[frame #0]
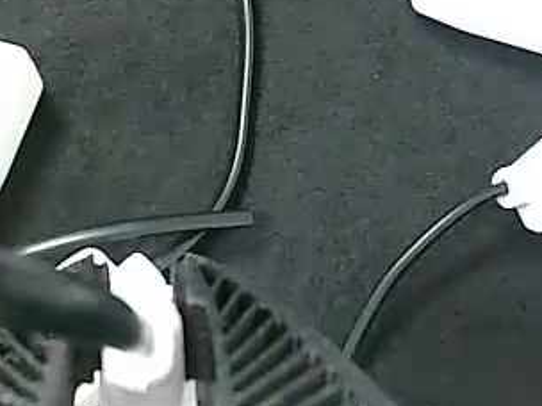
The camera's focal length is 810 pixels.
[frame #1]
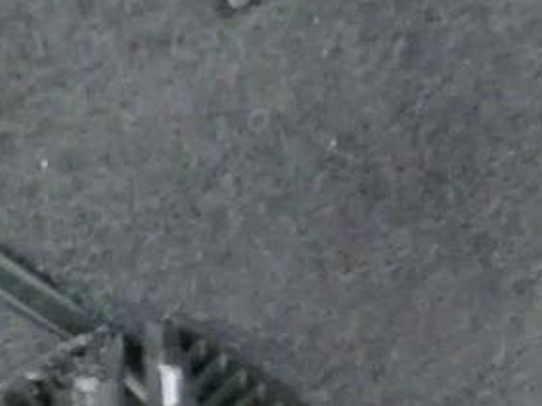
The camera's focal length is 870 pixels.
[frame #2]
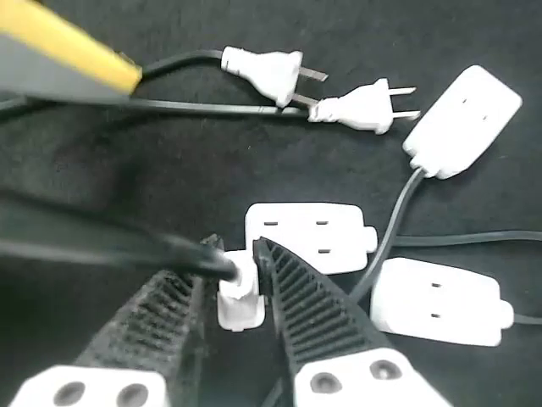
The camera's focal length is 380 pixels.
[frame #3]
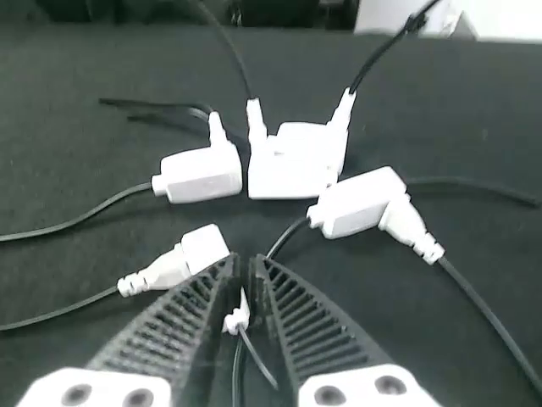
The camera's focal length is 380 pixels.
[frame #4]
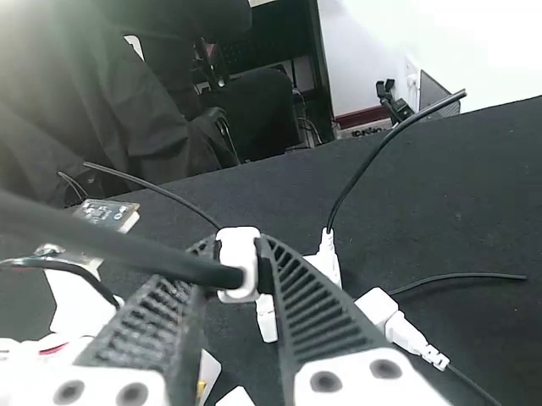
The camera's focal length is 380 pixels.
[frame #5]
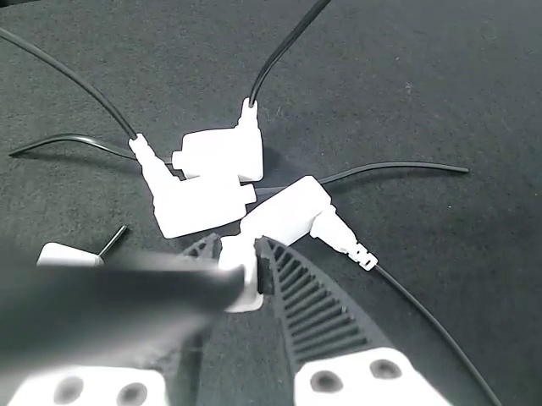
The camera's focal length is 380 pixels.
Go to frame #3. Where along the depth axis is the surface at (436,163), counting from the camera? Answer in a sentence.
Its depth is about 253 mm.
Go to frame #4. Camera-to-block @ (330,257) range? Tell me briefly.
Approximately 273 mm.
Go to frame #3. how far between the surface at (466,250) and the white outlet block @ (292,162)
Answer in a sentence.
It's about 109 mm.
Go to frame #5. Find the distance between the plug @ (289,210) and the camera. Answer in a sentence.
I'd estimate 200 mm.
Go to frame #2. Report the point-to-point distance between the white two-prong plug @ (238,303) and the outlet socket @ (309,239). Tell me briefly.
Straight line: 51 mm.
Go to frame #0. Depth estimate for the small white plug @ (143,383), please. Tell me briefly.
Close to 116 mm.
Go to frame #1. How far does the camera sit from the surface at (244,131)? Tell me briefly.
119 mm, roughly.
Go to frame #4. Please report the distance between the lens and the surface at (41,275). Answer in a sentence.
It's about 410 mm away.
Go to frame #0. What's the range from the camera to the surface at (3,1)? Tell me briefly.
Maybe 237 mm.
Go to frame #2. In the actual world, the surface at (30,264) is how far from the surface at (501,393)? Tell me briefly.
Best guess: 211 mm.
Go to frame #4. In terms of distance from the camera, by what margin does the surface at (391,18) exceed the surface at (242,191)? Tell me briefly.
Just about 812 mm.
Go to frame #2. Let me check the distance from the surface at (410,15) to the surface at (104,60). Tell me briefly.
roughly 170 mm
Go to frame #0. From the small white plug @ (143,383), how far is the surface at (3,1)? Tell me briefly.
Roughly 161 mm in a straight line.
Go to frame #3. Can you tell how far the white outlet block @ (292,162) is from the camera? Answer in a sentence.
It's 232 mm away.
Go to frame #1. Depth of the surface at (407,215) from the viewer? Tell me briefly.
132 mm or so.
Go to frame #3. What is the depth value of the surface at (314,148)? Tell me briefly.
About 236 mm.
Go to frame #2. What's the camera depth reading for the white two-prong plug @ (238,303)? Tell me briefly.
118 mm or so.
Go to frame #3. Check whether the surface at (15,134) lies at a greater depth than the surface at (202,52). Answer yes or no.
No
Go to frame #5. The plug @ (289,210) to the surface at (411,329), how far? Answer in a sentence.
They're about 85 mm apart.
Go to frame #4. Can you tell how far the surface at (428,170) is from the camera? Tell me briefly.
Somewhere near 366 mm.
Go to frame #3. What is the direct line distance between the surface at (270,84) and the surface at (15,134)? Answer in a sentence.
I get 196 mm.
